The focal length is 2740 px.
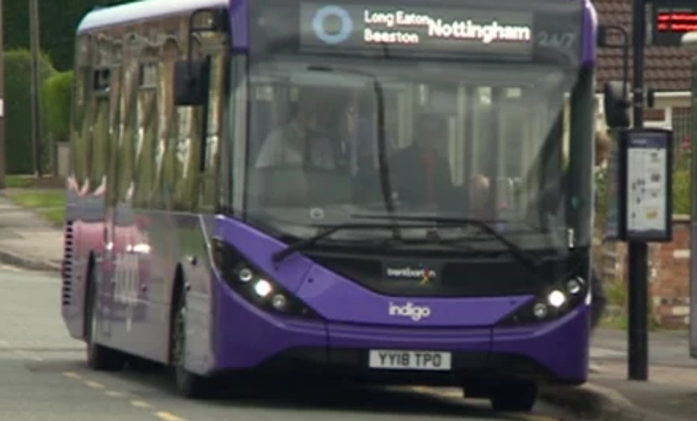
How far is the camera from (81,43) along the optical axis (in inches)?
934

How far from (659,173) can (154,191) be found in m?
3.71

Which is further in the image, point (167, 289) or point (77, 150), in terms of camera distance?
point (77, 150)

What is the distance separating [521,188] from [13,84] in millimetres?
59062

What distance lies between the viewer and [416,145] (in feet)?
58.5

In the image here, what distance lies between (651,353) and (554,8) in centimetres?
636

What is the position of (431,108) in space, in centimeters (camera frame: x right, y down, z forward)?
(54, -67, 1791)

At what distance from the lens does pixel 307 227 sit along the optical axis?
693 inches

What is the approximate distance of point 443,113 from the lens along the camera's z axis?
17911 millimetres

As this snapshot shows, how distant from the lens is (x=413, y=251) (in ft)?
58.0

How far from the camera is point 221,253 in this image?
17696 millimetres

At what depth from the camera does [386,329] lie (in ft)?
57.8

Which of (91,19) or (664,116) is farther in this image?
(664,116)

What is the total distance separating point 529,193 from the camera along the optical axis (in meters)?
18.0

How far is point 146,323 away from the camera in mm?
20370

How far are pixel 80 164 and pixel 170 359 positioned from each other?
15.2 feet

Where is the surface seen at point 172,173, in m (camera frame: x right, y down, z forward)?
(-1.26, -0.26, 19.56)

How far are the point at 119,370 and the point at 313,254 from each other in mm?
5272

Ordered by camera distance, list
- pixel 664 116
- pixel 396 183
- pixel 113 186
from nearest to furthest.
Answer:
pixel 396 183 < pixel 113 186 < pixel 664 116

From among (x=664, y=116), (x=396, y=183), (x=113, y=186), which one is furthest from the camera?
(x=664, y=116)

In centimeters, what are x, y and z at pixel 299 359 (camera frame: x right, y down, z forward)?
(-32, 96, 1759)

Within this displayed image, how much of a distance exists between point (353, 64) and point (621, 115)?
189 cm

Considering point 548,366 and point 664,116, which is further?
point 664,116
